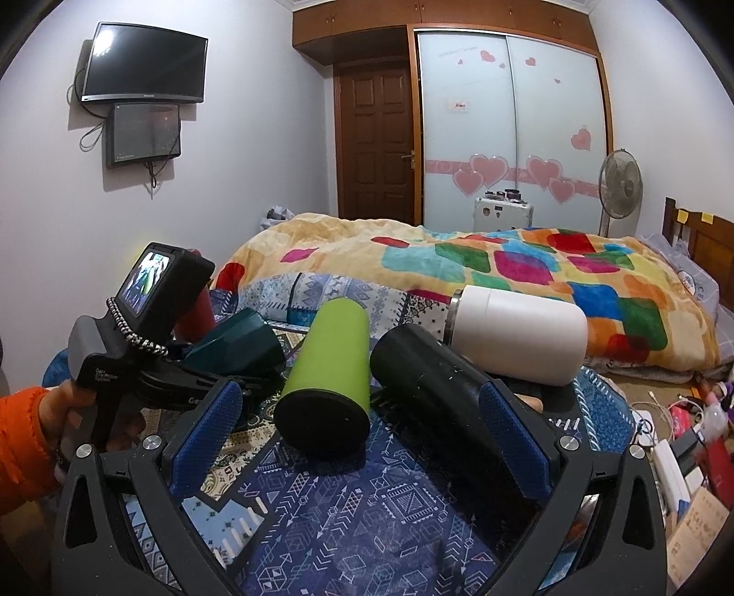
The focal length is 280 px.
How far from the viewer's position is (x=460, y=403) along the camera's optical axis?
0.156 metres

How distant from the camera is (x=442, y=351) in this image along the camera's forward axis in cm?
19.9

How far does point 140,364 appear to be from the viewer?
0.125 metres

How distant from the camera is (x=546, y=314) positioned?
0.210 meters

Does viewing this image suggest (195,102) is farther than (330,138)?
No

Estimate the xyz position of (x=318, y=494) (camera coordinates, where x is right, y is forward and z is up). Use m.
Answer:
(-0.027, 0.152, -0.124)

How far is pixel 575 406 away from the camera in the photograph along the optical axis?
194 millimetres

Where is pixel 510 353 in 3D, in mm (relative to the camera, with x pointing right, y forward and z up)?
(130, 218, -43)

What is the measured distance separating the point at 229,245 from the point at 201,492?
167.0 cm

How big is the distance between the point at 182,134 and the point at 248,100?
25.18 inches

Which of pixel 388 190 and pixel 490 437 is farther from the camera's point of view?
pixel 388 190

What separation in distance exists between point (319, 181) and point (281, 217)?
0.994 m

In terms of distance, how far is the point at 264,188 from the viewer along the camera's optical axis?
1.824 metres

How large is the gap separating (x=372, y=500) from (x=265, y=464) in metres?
0.081

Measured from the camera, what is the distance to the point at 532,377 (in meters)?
0.217

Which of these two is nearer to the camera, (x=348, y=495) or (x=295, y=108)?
(x=348, y=495)

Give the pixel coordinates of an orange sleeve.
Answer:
(23, 440)

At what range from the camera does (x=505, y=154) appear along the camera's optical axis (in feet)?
5.250
